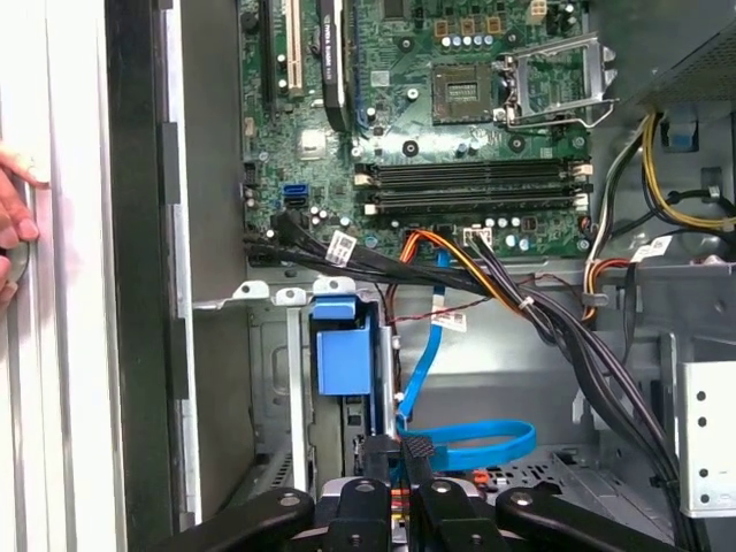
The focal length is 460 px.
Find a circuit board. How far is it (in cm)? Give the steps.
Position in the image: (420, 155)
Edges: (243, 128), (584, 128)
Span in the image = 584 - 243 = 341 px
Actual span ≈ 24.3 cm
Depth = focal length × actual span / span in the image = 460 × 24.3 / 341 = 32.8 cm
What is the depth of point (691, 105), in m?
0.295
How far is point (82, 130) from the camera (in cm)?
35.5
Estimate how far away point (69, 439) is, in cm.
35.5
